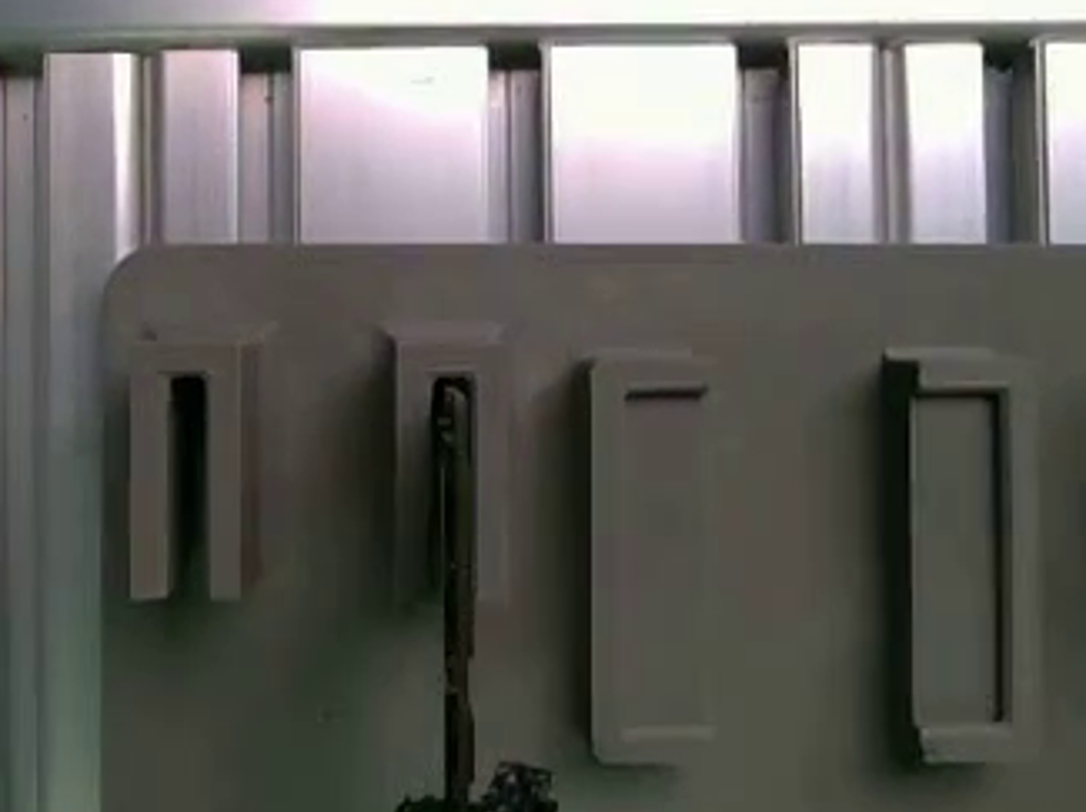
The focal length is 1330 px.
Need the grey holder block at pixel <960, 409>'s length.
6.0 cm
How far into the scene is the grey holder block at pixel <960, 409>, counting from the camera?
19.5 cm
